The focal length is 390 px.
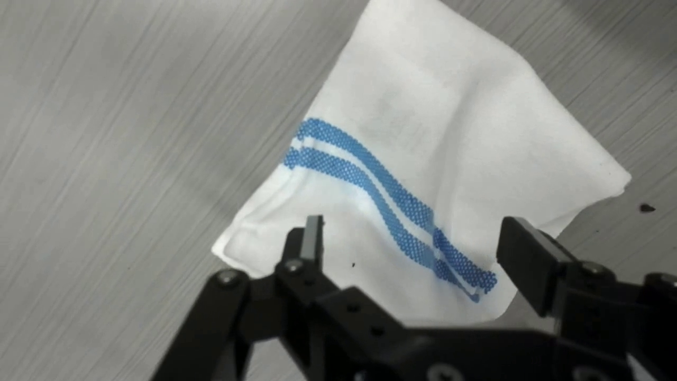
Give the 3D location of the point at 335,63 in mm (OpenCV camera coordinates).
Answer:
(-2, -62, 189)

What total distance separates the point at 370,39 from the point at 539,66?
82 millimetres

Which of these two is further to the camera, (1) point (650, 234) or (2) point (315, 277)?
(1) point (650, 234)

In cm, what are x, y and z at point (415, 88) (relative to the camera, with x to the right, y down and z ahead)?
(3.4, -4.7, 17.6)

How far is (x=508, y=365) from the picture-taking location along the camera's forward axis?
0.085 m

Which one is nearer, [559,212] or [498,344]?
[498,344]

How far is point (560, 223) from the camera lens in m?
0.193

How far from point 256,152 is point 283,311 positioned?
112 mm

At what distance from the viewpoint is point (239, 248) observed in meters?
0.221

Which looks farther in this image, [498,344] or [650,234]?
[650,234]

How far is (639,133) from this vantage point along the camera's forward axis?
0.630 feet

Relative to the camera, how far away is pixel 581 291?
103 millimetres

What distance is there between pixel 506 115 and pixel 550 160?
0.030m

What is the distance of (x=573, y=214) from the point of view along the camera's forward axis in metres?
0.189

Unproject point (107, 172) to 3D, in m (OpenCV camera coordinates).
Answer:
(-0.128, -0.010, 0.214)

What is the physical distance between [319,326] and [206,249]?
0.153m

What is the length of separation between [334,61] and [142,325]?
0.684 feet

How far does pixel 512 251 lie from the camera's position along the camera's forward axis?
0.156 m

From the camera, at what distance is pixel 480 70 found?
0.557 feet

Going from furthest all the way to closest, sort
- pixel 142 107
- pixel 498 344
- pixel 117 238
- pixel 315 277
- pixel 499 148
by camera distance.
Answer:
pixel 117 238 > pixel 142 107 > pixel 499 148 > pixel 315 277 > pixel 498 344

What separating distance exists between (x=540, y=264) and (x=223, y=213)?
0.529 feet

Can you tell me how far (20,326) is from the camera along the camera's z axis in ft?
0.853

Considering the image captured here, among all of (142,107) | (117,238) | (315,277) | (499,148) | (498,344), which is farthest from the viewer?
(117,238)
